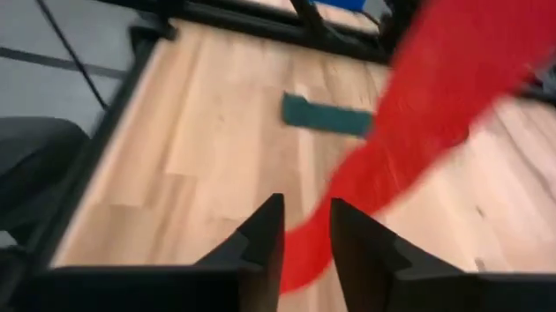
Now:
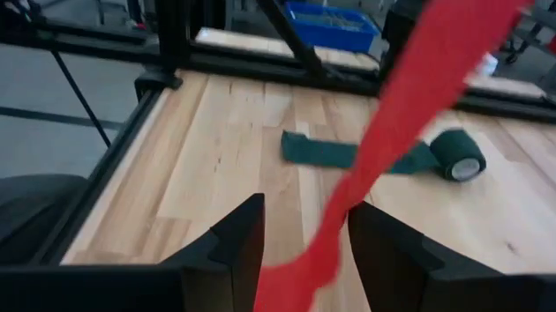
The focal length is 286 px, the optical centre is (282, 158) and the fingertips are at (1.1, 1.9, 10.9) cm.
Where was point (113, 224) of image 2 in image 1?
[122, 179]
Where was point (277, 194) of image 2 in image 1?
[278, 154]
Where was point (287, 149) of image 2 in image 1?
[287, 111]
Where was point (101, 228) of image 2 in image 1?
[112, 182]
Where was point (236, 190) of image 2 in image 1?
[238, 151]
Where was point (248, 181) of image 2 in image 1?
[249, 141]
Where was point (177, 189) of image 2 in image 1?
[182, 146]
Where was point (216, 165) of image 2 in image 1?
[218, 123]
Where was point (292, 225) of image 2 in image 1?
[293, 185]
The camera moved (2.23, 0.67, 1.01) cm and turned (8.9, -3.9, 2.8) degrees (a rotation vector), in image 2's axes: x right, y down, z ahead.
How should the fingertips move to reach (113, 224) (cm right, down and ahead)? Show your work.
In image 1: (122, 179)
Lens distortion: small
Without the rotation = (122, 179) rotated by (-8.9, 3.9, -2.8) degrees = (145, 230)
Disparity in x = 145 - 113 = 32 px
Pixels from centre = 145 - 282 = -137 px
Depth = (focal length × move right - pixels from centre × move ahead) / disparity = (286 × 2.23 - (-137) × 1.01) / 32 = (637.78 - (-138.37)) / 32 = 776.15 / 32 = 24.3 cm
Right of the camera ≈ -14.6 cm
Down from the camera ≈ 5.6 cm
Offset = (right, down, depth) - fingertips = (-14.6, 5.6, 24.3) - (1.1, 1.9, 10.9) = (-15.7, 3.7, 13.4) cm
Is that point where the fingertips would close? no
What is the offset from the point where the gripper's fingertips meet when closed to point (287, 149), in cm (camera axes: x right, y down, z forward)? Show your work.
In image 1: (287, 111)
Lens distortion: small
Without the rotation = (287, 111) rotated by (-8.9, 3.9, -2.8) degrees = (305, 155)
Disparity in x = 305 - 287 = 18 px
Pixels from centre = 305 - 282 = 23 px
Depth = (focal length × move right - pixels from centre × move ahead) / disparity = (286 × 2.23 - 23 × 1.01) / 18 = (637.78 - 23.23) / 18 = 614.55 / 18 = 34.1 cm
Right of the camera = (x - centre x) × depth / focal length = (287 - 282) × 34.1 / 286 = 0.6 cm
Down from the camera = (y - centre y) × depth / focal length = (149 - 158) × 34.1 / 286 = -1.1 cm
Offset = (right, down, depth) - fingertips = (0.6, -1.1, 34.1) - (1.1, 1.9, 10.9) = (-0.5, -3.0, 23.2) cm
Is that point where the fingertips would close? no
